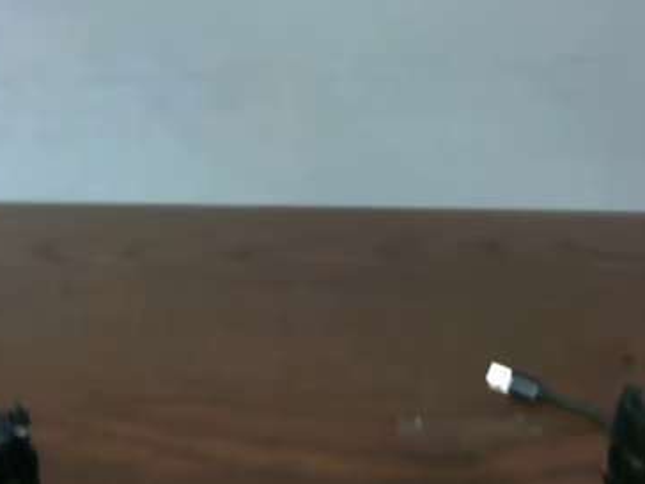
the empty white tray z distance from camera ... no empty white tray visible
